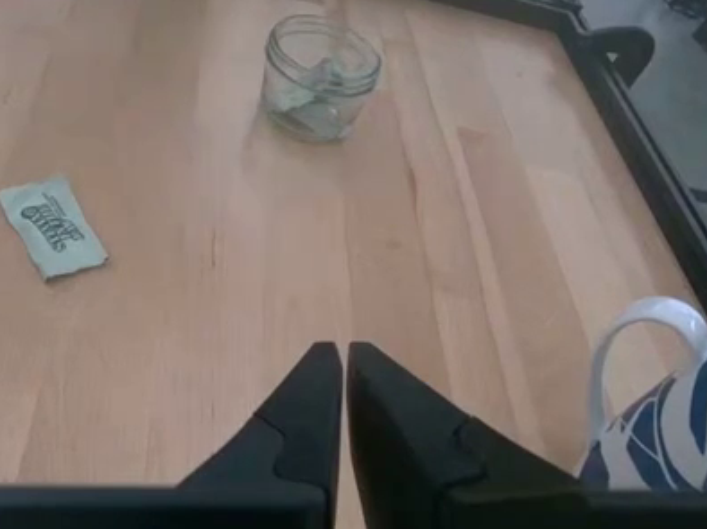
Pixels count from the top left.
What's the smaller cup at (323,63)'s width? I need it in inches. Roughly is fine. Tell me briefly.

I'd say 3 in.

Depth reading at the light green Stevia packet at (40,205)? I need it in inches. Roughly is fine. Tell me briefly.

About 12 in.

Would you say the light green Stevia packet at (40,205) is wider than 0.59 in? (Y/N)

Y

